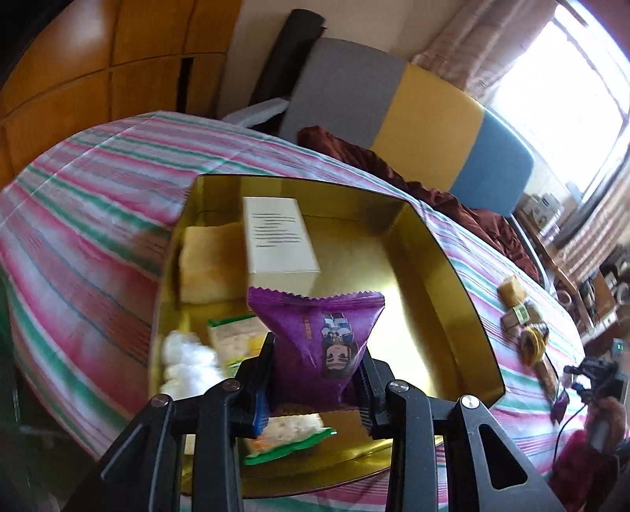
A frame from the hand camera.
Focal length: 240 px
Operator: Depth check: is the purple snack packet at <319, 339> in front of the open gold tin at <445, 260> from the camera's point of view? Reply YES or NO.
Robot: YES
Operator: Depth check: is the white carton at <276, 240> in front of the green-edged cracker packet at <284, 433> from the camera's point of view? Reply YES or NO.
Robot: NO
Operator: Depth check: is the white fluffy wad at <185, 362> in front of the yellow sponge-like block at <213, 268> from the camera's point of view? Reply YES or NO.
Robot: YES
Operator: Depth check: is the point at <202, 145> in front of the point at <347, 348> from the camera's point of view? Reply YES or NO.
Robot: NO
